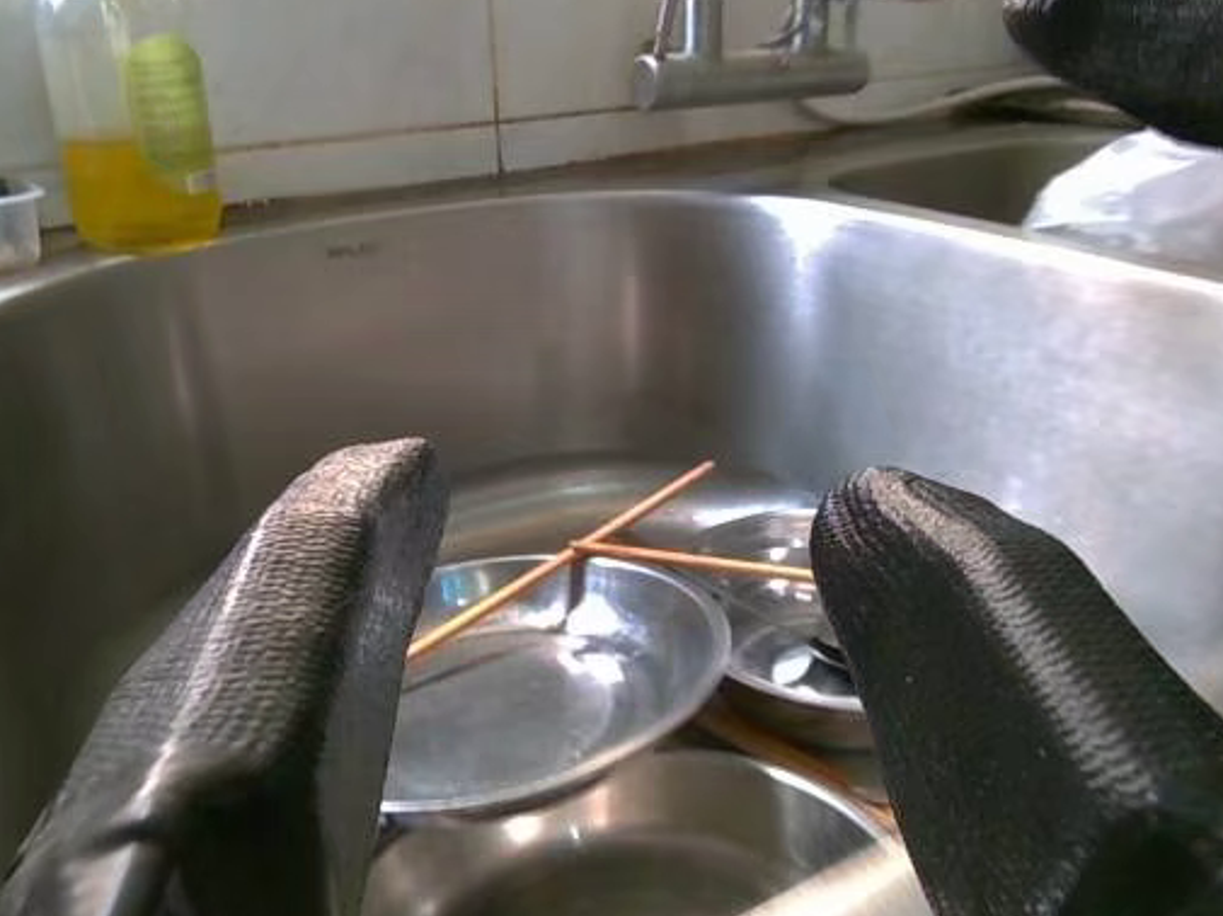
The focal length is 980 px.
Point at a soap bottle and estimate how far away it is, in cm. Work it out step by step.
Location: (124, 66)
Opposite edges: (42, 52), (180, 26)
Apparent size = √((180 − 42)² + (52 − 26)²) = 140 px
Real size ≈ 6.1 cm
Depth = focal length × real size ÷ apparent size = 980 × 6.1 ÷ 140 = 42.7 cm
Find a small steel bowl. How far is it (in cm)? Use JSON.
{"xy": [548, 694], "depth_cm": 40.2}
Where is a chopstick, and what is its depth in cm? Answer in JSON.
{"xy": [693, 476], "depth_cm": 49.0}
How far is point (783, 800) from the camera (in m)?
0.332
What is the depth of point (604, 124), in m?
0.655
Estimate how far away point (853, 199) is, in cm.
53.9
